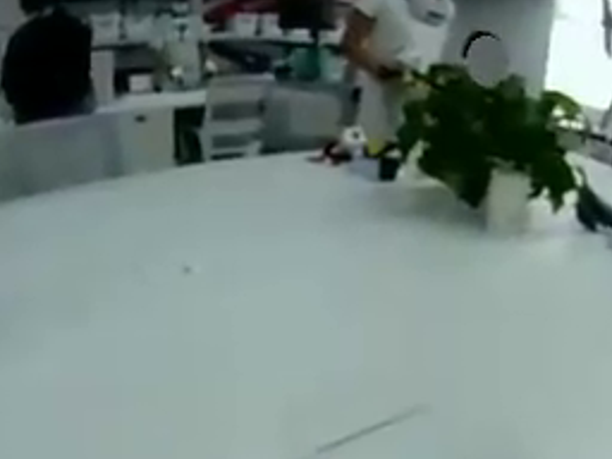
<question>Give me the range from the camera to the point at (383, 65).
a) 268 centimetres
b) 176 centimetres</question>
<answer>b</answer>
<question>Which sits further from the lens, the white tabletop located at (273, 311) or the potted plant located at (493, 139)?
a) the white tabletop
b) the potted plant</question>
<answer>b</answer>
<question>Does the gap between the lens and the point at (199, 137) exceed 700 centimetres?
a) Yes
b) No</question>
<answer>b</answer>
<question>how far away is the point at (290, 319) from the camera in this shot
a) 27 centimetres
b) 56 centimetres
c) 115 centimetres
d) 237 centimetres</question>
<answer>b</answer>
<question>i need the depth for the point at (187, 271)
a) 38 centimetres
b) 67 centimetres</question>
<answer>b</answer>
